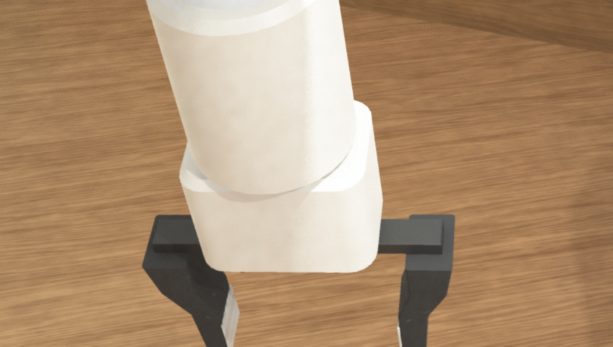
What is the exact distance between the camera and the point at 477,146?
9.234 ft

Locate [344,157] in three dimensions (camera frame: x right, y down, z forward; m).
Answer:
(0.012, -0.005, 0.389)

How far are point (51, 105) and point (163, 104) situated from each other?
288mm

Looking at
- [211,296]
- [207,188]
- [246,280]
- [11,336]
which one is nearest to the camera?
[207,188]

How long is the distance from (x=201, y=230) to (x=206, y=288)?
0.182 ft

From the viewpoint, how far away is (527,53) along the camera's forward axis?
3312 mm

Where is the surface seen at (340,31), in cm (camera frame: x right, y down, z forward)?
(1.0, -4.3, 36.0)

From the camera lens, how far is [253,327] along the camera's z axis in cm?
218.1

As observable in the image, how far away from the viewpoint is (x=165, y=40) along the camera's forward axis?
34.7 cm

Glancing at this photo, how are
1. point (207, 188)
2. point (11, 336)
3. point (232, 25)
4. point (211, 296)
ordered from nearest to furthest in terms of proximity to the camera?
point (232, 25) < point (207, 188) < point (211, 296) < point (11, 336)

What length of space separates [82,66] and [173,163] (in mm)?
665

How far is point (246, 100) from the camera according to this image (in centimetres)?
35.0

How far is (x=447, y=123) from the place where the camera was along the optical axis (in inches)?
115.15

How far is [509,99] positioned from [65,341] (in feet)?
4.578

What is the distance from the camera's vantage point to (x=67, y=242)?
2.459 metres

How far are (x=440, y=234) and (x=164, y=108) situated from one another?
2.652m

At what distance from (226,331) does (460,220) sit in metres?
2.070

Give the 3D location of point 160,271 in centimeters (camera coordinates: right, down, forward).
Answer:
(-5.4, 3.6, 43.9)

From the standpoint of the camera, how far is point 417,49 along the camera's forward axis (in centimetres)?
335.4

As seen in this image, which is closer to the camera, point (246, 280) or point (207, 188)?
point (207, 188)

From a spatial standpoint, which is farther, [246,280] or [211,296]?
[246,280]

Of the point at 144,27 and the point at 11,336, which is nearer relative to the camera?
the point at 11,336

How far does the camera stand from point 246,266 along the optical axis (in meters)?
0.417
